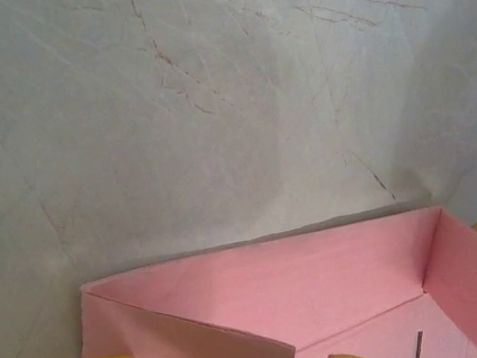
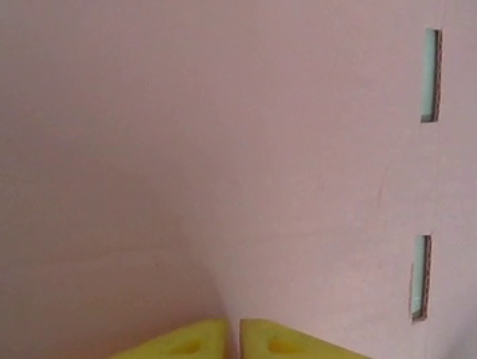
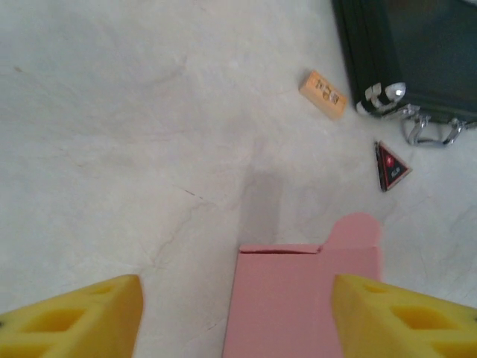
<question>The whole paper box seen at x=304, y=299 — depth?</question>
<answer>0.176 metres</answer>
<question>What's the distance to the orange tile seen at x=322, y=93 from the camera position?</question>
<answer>0.348 metres</answer>
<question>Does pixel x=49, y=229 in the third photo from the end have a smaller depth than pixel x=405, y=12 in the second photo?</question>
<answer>Yes</answer>
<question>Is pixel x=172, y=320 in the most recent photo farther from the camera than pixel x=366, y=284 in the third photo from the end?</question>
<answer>Yes</answer>
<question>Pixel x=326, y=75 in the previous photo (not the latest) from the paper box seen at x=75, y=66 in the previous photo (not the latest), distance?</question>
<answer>0.047 metres</answer>
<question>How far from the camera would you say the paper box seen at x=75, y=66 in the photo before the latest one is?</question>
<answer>0.077 metres</answer>
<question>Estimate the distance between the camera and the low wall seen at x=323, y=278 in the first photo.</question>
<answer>0.139 metres</answer>
